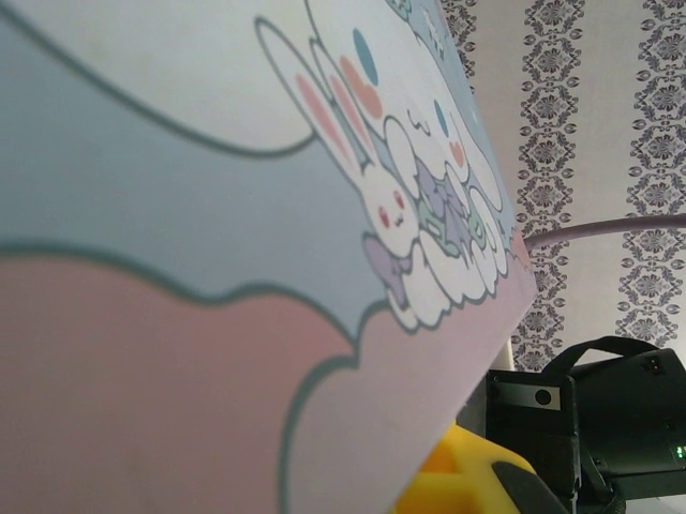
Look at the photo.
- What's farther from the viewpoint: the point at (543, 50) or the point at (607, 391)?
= point at (543, 50)
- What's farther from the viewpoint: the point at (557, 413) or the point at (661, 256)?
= point at (661, 256)
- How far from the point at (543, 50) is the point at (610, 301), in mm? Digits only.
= 351
